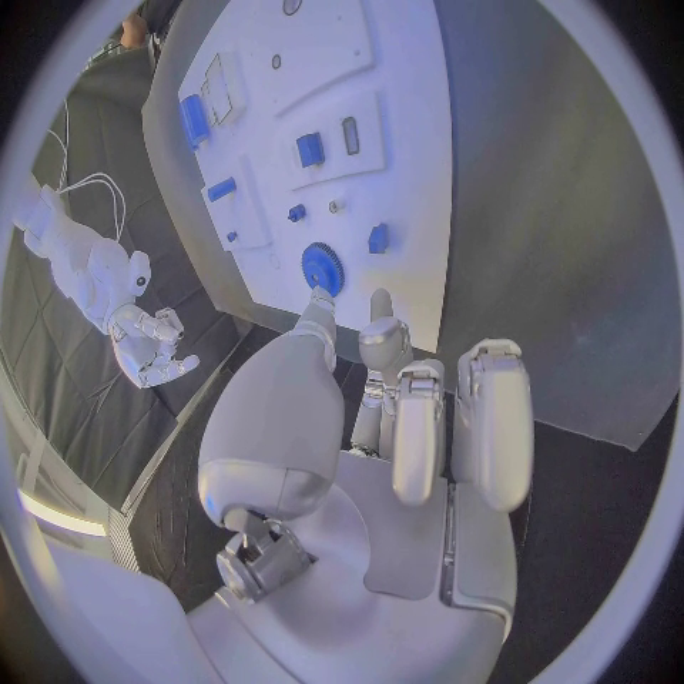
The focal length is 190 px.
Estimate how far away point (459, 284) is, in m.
0.161
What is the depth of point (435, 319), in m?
0.190
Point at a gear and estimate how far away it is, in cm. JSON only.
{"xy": [322, 265], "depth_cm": 21.3}
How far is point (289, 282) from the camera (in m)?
0.295
